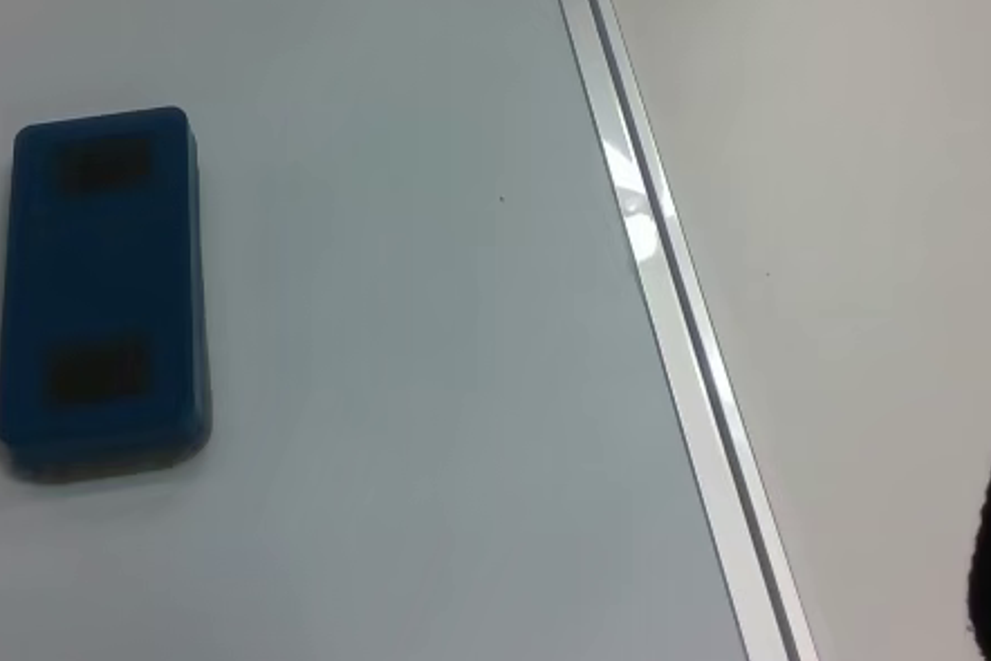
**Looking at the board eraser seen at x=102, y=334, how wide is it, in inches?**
about 2.2 in

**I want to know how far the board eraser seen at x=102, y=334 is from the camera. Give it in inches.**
about 15.0 in

